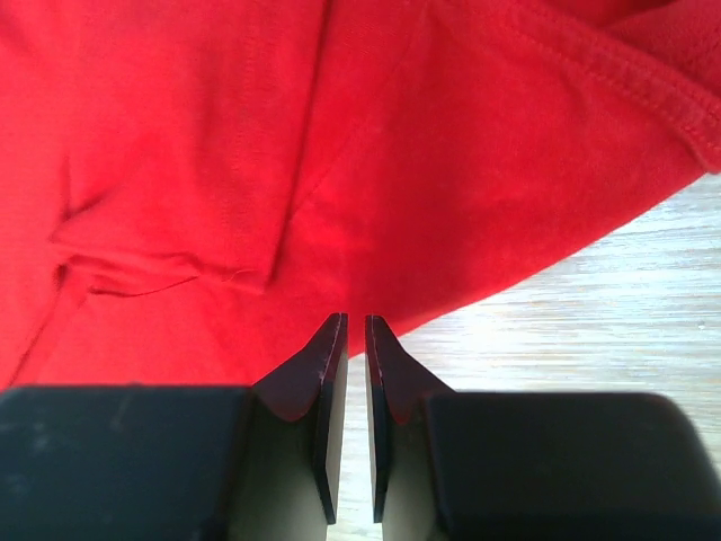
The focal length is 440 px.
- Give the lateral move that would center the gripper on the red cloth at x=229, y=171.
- left 48 mm
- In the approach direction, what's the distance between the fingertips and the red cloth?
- 54 mm
